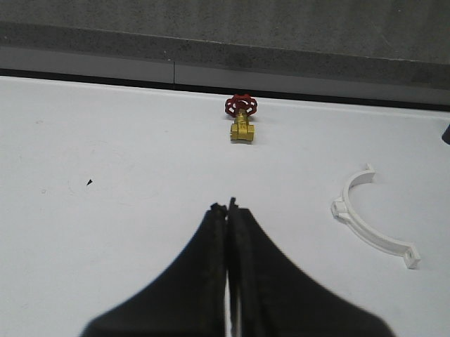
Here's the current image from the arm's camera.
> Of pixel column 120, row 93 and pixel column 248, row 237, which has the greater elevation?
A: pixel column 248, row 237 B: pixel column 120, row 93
A
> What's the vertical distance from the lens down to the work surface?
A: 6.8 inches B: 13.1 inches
B
